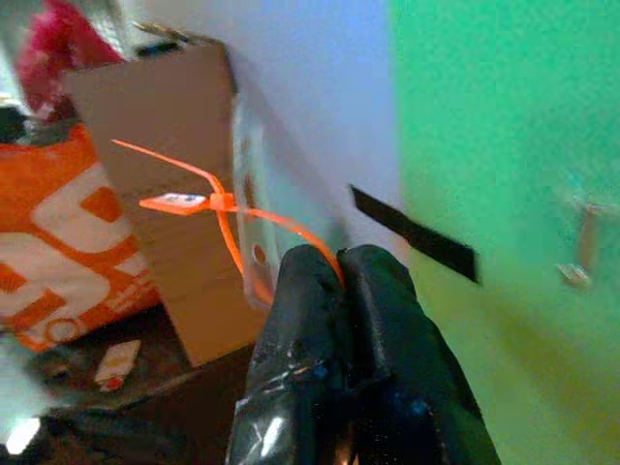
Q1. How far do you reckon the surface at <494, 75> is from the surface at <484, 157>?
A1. 3.0 cm

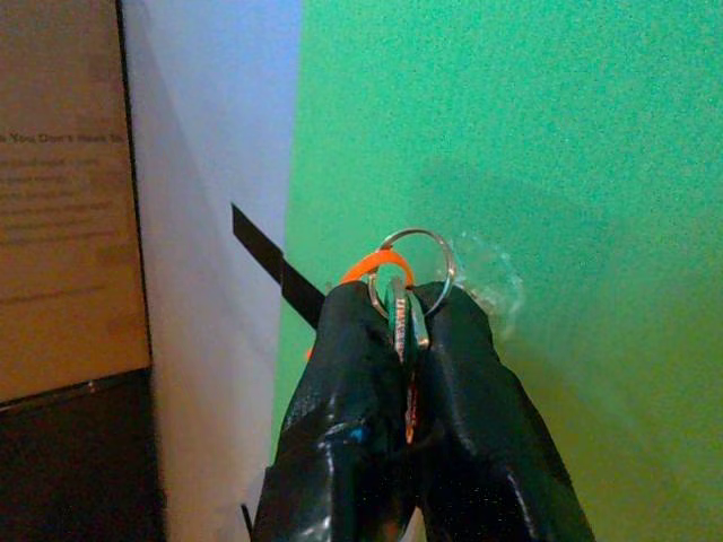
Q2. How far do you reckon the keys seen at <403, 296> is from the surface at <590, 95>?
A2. 5.0 cm

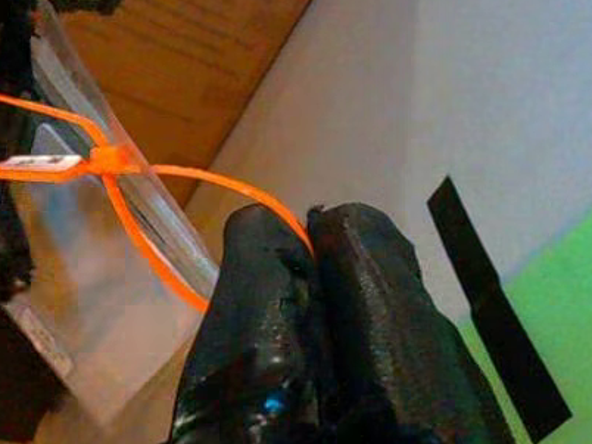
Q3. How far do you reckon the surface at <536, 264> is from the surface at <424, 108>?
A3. 11.9 cm

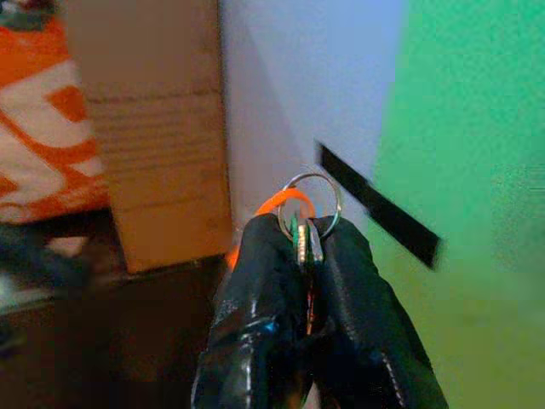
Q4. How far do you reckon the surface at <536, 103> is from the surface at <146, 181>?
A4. 44.5 cm

